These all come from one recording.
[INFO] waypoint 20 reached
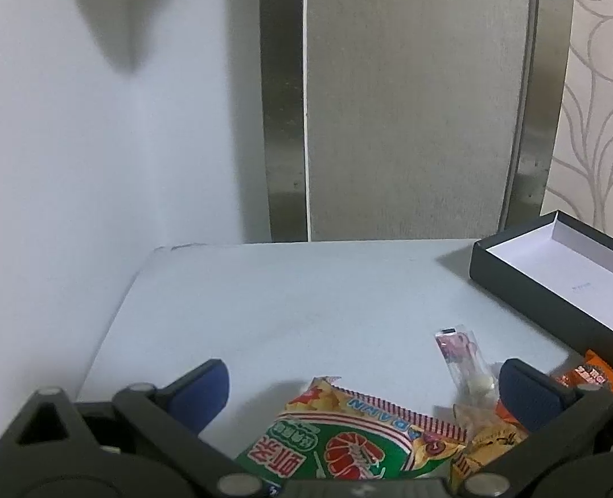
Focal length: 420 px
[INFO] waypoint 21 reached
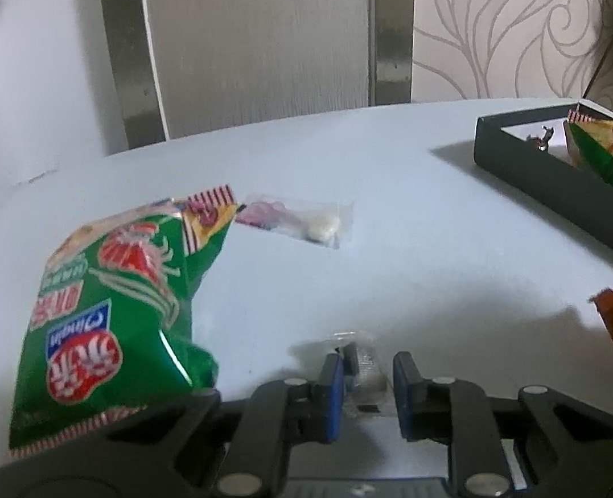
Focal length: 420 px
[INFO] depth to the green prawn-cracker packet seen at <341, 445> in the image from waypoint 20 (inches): 7.8
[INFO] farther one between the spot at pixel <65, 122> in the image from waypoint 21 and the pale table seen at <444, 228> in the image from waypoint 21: spot at pixel <65, 122> in the image from waypoint 21
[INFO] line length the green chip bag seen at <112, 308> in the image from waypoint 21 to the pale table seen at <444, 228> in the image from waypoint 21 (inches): 8.4
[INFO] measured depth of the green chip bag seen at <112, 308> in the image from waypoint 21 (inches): 5.6
